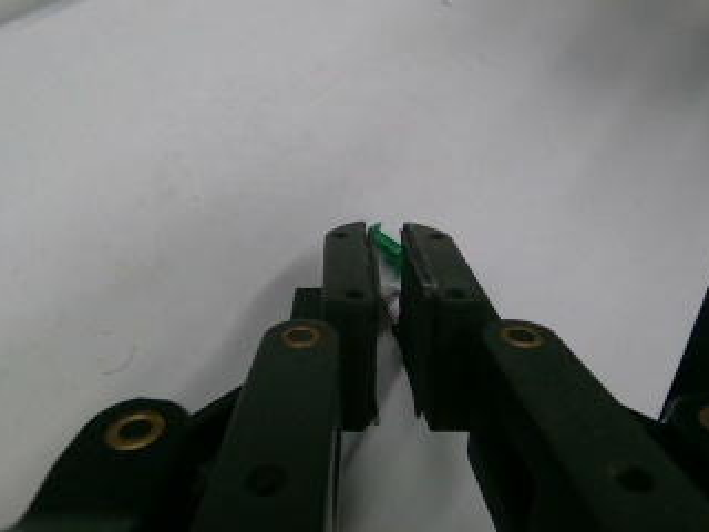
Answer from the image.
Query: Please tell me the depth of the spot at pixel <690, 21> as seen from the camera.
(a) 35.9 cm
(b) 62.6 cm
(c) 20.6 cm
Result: (c) 20.6 cm
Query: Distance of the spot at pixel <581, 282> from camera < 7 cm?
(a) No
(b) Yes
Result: (a) No
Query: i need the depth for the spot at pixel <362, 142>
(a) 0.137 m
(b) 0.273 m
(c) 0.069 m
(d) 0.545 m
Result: (a) 0.137 m
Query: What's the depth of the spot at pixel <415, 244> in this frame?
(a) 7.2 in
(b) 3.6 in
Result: (b) 3.6 in
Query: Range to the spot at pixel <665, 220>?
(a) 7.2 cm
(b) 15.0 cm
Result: (b) 15.0 cm
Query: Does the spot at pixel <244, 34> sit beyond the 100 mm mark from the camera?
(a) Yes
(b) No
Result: (a) Yes
